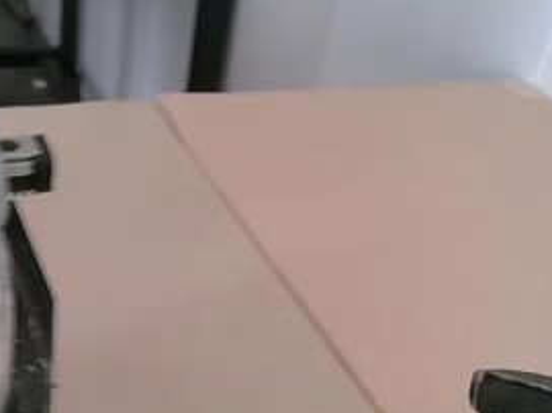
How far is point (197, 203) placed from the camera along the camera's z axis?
0.574 m

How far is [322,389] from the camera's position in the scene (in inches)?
16.65

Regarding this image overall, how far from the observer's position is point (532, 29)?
2.830ft

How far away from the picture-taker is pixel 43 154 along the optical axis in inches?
7.92

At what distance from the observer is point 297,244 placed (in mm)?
548

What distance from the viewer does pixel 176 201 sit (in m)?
0.573

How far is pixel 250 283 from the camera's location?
0.498 meters
